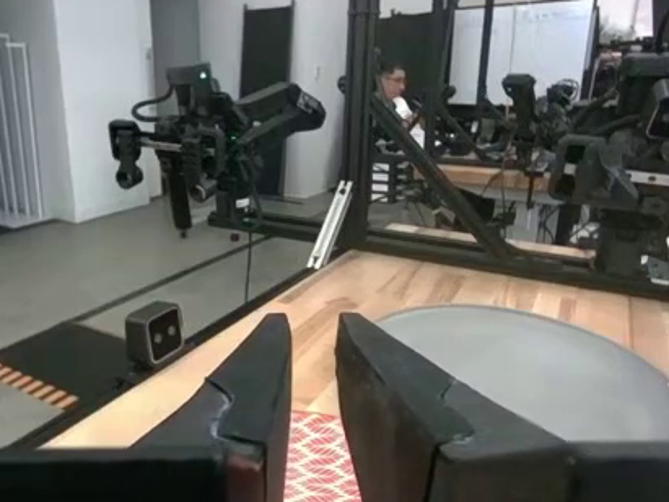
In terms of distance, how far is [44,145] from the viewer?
351.7 cm

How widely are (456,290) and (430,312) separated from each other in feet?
0.384

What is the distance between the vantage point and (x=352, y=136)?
0.773 meters

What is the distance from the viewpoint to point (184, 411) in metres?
0.065

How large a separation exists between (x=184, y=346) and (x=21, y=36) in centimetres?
379.5

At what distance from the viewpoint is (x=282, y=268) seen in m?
0.791

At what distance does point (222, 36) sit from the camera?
4084 millimetres

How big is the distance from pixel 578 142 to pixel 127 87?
3930 mm

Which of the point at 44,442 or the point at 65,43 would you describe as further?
the point at 65,43

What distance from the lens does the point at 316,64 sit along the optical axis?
3.806 meters

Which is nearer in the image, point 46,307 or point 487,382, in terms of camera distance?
point 487,382

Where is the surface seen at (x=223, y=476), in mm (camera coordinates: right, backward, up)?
(-7, -34, -15)

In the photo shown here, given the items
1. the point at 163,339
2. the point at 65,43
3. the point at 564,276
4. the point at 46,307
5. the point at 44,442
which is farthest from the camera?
the point at 65,43

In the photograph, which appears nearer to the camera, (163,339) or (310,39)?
(163,339)

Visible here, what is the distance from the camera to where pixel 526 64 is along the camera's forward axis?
3.714m

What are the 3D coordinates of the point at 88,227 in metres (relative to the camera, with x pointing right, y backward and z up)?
(-1.807, -3.719, 0.174)

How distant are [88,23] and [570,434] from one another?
398.7cm

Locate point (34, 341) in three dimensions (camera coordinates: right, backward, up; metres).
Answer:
(-1.287, -2.148, -0.389)

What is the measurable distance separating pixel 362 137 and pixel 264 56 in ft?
10.392

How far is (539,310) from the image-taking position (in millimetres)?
629

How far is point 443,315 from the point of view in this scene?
0.578 meters

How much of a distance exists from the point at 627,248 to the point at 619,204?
228mm

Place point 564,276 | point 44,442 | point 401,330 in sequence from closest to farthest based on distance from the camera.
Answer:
point 44,442 < point 401,330 < point 564,276
